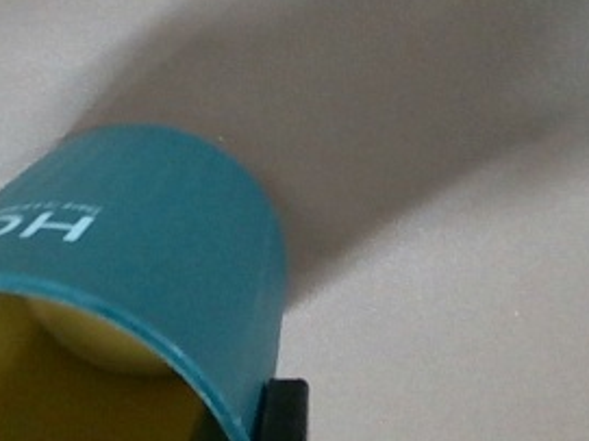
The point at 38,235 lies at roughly 140 mm from the camera.
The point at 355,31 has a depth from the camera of 207 mm.
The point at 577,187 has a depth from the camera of 215 mm.
